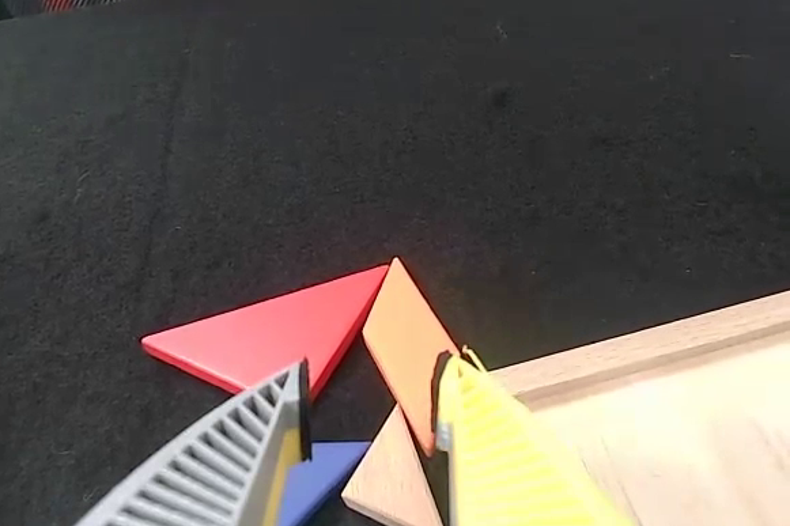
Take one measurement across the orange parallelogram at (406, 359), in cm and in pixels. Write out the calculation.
Physical size ~ 2.5 cm
Edge pixels: (381, 373), (449, 337)
Apparent size = sqrt((449 - 381)**2 + (373 - 337)**2) = 77 px
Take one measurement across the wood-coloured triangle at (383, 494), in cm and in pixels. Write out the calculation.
Physical size ~ 2.4 cm
Edge pixels: (348, 507), (426, 480)
Apparent size = sqrt((426 - 348)**2 + (507 - 480)**2) = 83 px
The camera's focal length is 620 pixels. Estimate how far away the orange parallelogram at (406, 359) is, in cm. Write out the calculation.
Depth = focal length * physical size / apparent size = 620 * 2.5 / 77 = 20.1 cm
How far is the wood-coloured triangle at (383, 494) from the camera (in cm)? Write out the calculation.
Depth = focal length * physical size / apparent size = 620 * 2.4 / 83 = 17.9 cm
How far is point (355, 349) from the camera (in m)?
0.211
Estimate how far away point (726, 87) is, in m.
0.271
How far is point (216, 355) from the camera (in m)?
0.209
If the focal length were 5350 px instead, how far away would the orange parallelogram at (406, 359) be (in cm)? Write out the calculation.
Depth = focal length * physical size / apparent size = 5350 * 2.5 / 77 = 173.7 cm
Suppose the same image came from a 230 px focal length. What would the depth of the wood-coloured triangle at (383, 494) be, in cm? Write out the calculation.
Depth = focal length * physical size / apparent size = 230 * 2.4 / 83 = 6.7 cm
